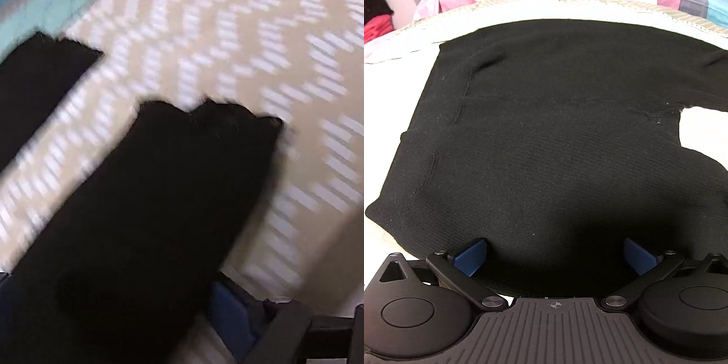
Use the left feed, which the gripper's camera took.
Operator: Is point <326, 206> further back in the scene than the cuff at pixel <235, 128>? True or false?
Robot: false
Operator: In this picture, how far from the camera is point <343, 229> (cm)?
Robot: about 14.6 centimeters
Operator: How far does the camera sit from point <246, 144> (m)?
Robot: about 0.179 meters
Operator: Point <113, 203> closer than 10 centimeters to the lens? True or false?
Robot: false
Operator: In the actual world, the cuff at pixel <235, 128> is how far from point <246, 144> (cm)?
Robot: about 1.1 centimeters
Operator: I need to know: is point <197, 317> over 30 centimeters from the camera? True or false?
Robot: false
